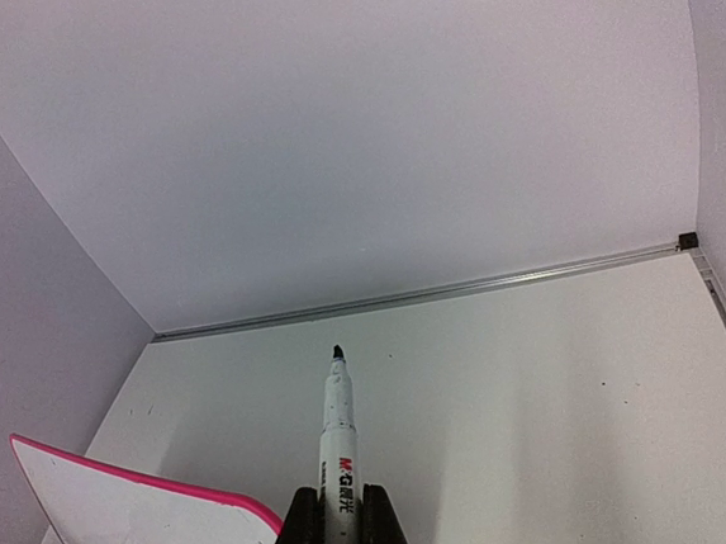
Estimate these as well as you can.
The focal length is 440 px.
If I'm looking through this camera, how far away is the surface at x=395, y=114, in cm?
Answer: 54.5 cm
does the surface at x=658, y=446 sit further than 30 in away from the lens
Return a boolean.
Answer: false
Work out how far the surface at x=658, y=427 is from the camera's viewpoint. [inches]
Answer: 14.9 in
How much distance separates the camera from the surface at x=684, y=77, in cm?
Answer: 41.3 cm
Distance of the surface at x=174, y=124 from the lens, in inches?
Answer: 24.2 in
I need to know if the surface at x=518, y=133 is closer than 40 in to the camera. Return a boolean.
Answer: true
